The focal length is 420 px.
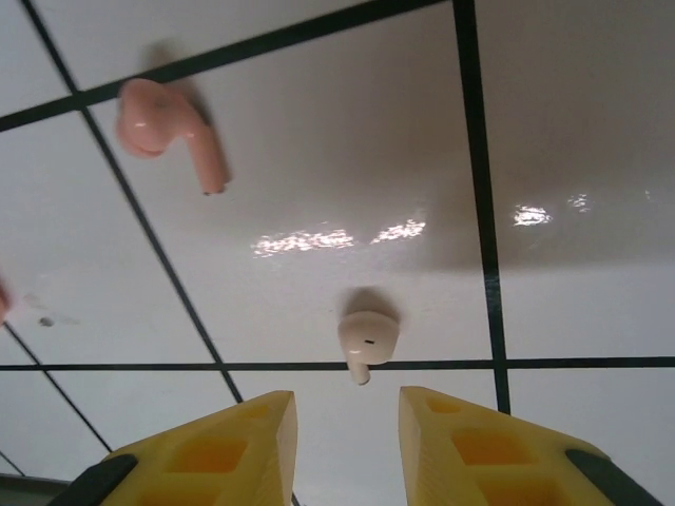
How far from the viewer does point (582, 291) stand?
10.6 cm

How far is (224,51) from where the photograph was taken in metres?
0.096

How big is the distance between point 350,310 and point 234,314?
4.2 centimetres

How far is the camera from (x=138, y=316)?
155 millimetres

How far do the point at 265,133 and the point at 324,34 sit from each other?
0.090ft

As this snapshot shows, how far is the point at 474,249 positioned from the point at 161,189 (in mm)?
89

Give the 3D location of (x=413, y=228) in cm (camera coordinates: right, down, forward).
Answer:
(2.0, -0.8, 10.8)

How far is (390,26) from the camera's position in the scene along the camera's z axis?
0.279 ft

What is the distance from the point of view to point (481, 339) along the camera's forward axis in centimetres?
12.3

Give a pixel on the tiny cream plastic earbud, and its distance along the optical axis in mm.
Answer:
[368,338], 121 mm

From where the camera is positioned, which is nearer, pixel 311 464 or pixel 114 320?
pixel 114 320

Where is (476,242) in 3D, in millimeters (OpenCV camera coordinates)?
(36, -4, 106)

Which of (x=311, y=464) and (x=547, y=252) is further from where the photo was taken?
(x=311, y=464)

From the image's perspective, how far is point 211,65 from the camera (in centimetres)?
9.8

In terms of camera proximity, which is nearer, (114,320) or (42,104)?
(42,104)

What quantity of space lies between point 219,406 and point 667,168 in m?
0.168

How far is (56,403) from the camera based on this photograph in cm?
20.9

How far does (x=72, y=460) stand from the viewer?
242 mm
